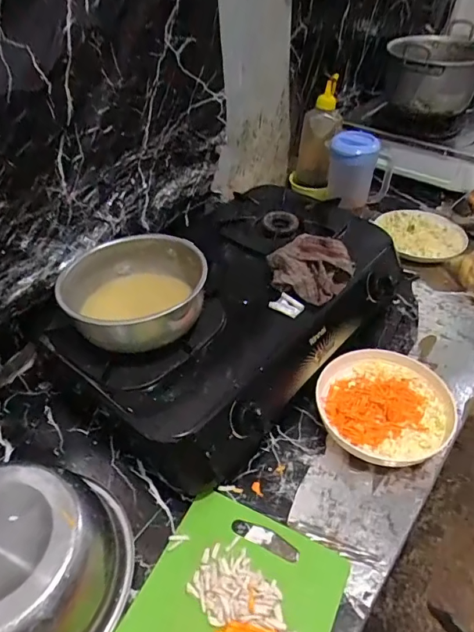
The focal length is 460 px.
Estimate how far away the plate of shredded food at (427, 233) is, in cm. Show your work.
Opposite edges: (373, 223), (468, 243)
Physical size ~ 19.9 cm
Size in the image = sqrt((468 - 373)**2 + (243 - 223)**2) = 97 px
Depth = focal length * physical size / size in the image = 460 * 19.9 / 97 = 94.4 cm
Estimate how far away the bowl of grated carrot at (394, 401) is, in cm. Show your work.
Opposite edges: (316, 407), (456, 407)
Physical size ~ 20.2 cm
Size in the image = 456 - 316 = 140 px
Depth = focal length * physical size / size in the image = 460 * 20.2 / 140 = 66.4 cm
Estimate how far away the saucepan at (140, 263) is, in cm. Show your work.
Opposite edges: (54, 292), (204, 292)
Physical size ~ 20.3 cm
Size in the image = 204 - 54 = 150 px
Depth = focal length * physical size / size in the image = 460 * 20.3 / 150 = 62.3 cm
